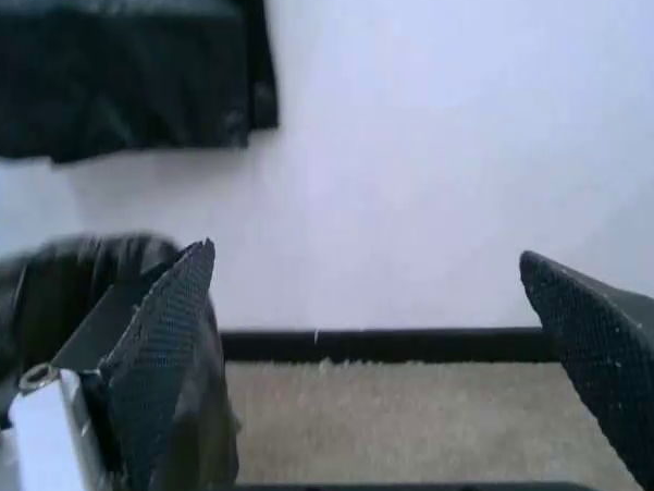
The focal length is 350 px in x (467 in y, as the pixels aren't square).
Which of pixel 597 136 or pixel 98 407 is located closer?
pixel 98 407

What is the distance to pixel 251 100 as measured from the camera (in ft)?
1.556

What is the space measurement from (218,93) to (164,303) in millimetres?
423

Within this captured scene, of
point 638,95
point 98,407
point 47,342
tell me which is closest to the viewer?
point 98,407

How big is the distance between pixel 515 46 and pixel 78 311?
0.553 meters

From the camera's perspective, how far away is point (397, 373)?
602 mm

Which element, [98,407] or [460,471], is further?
[460,471]

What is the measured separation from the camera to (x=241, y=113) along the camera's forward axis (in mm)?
474

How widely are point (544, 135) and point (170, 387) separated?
1.801 ft

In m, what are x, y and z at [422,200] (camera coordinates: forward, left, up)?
(0.530, -0.143, 0.050)

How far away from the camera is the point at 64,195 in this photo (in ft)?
1.828

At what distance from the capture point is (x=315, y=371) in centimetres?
61.9

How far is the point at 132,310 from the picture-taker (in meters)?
0.076

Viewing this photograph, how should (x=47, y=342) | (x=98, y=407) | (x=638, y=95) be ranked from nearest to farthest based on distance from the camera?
(x=98, y=407) → (x=47, y=342) → (x=638, y=95)

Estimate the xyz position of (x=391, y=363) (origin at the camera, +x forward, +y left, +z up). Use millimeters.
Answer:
(617, -112, -155)

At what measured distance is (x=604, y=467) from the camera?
465mm

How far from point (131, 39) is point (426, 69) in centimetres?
37.4

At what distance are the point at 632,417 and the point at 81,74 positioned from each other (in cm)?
53.8

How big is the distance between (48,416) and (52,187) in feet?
2.123

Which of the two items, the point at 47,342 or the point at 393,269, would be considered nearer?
the point at 47,342

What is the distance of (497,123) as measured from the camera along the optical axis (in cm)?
48.8

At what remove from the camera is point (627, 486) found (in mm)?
443

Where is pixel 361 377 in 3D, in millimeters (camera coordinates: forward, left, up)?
(604, -59, -170)
